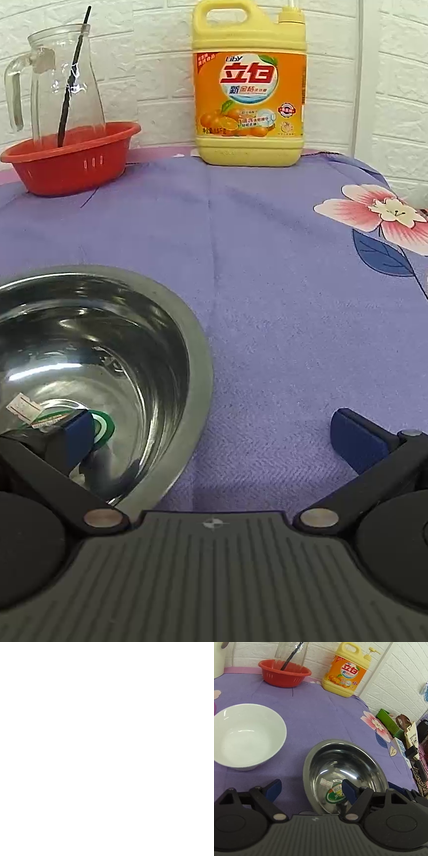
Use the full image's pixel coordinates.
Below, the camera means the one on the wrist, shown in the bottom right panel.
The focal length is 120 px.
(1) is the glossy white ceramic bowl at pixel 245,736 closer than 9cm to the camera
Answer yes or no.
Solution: No
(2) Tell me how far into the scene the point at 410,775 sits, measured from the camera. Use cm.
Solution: 32
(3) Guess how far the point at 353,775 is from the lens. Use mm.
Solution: 192
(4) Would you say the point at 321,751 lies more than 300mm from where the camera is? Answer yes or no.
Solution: No
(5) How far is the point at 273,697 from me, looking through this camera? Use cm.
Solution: 28
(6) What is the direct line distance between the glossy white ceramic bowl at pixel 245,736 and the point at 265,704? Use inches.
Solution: 5
